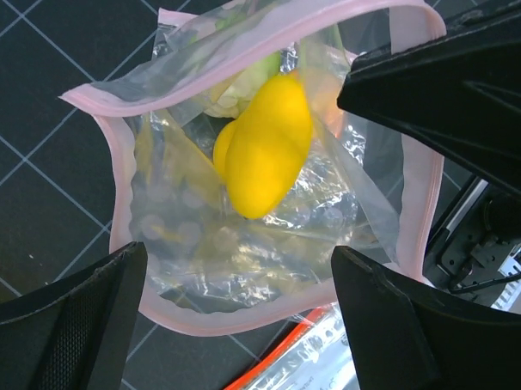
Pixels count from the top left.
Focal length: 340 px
> Would the gripper have to move left or right to meet the bag at [227, 274]? Tell me briefly.
Going by the photo, left.
> How far off is the lemon at [261, 148] from the hand's fingertips (meters)? No need to be exact. Tell me briefly.
About 0.11m from the lemon at [261, 148].
> if the hand moves 0.052m straight ahead, does it still fall short of the bag at [227, 274]
Yes
